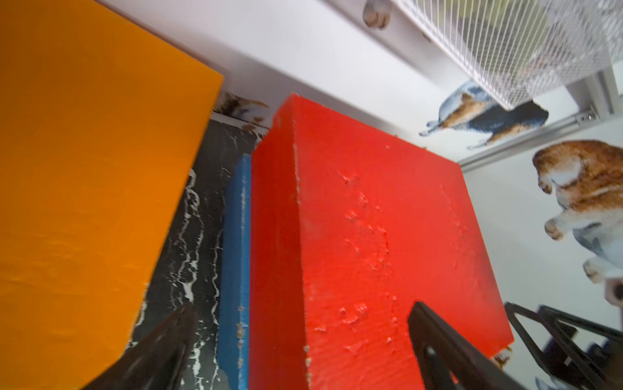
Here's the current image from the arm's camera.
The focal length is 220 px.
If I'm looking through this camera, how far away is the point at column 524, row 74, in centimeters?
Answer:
about 23.5 cm
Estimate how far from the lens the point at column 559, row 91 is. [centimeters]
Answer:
about 45.7 cm
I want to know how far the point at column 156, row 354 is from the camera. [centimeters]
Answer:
about 6.7 cm
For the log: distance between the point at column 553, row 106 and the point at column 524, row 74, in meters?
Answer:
about 0.423 m
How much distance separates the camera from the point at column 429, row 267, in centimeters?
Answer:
about 23.4 cm
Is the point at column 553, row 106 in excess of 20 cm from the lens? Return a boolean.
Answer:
true
